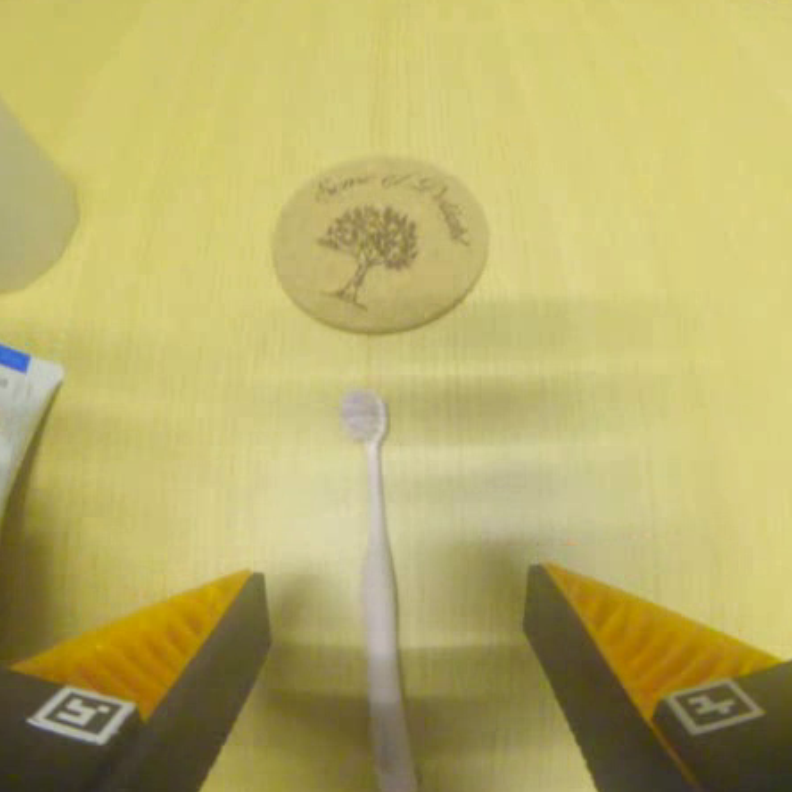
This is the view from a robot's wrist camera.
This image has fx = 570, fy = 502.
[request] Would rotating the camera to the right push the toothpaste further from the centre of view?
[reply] yes
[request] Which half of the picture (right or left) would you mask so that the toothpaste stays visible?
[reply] right
